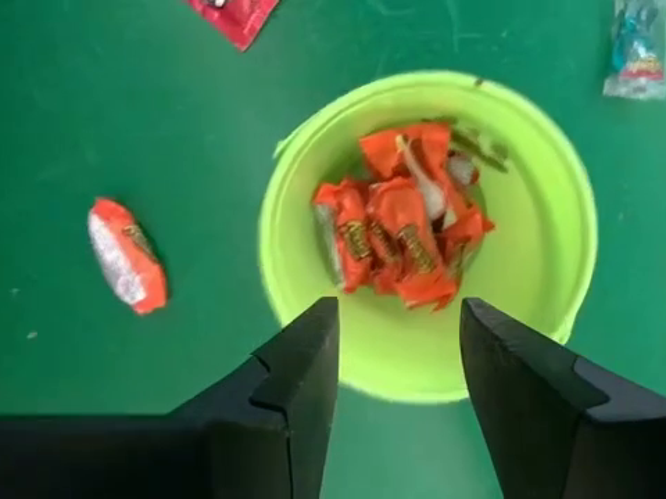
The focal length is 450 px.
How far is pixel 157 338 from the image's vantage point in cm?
33.6

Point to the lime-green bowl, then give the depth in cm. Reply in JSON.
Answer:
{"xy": [558, 264], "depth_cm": 20.8}

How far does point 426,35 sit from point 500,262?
0.15 m

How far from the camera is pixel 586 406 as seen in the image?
0.06m

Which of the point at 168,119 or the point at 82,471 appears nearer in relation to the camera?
the point at 82,471

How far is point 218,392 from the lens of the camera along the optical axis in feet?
0.21

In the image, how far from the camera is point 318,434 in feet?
0.27

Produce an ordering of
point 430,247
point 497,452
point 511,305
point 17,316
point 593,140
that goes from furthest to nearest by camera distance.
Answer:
point 17,316 → point 593,140 → point 430,247 → point 511,305 → point 497,452

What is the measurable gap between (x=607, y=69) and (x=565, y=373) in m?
0.29

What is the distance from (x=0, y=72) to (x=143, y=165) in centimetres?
11.0

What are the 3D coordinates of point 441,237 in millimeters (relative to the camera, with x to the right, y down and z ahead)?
(68, -7, 277)

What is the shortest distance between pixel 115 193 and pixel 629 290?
0.36m

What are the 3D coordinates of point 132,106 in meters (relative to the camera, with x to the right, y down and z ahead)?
(-0.133, -0.096, 0.311)

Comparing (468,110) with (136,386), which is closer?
(468,110)

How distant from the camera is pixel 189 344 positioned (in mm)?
335

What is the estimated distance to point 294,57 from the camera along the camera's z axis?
0.30 meters

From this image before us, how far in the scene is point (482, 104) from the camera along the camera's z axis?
197mm

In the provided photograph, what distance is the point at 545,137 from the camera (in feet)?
0.61
